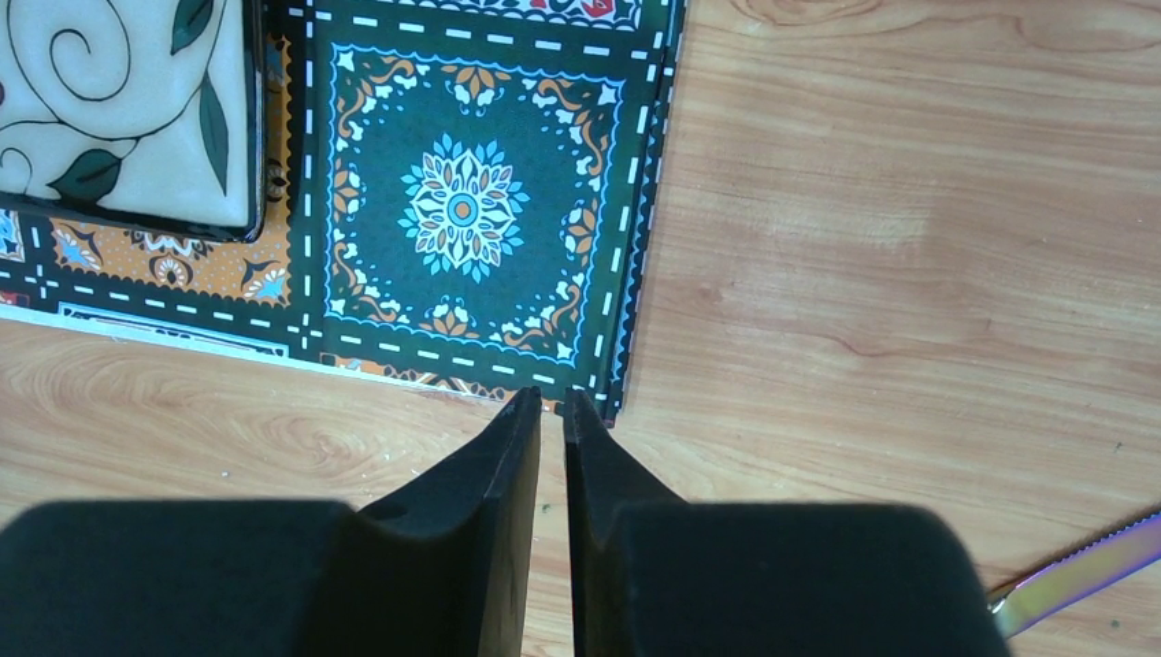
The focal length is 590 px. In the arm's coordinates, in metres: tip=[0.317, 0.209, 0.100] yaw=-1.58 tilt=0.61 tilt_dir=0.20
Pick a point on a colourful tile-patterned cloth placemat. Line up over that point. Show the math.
Colourful tile-patterned cloth placemat: at (441, 267)
Going straight down, the gripper lands at: (585, 328)
Offset right in the picture ≈ -0.056 m
Offset up in the picture ≈ 0.019 m
Picture right, in the arm's axes = (cos(yaw), sin(yaw)) = (cos(-1.58), sin(-1.58)) = (-0.009, -1.000)
Picture up, in the arm's axes = (-sin(yaw), cos(yaw)) = (1.000, -0.009)
Move = offset right · picture right + offset up · picture up = -0.056 · (-0.009, -1.000) + 0.019 · (1.000, -0.009) = (0.020, 0.056) m
Goal = tip + move = (0.317, 0.209) + (0.020, 0.056) = (0.337, 0.265) m
Distance to move = √(0.020² + 0.056²) = 0.059 m
Lined up before the move (within 0.02 m)? 0.059 ≥ 0.02, so no
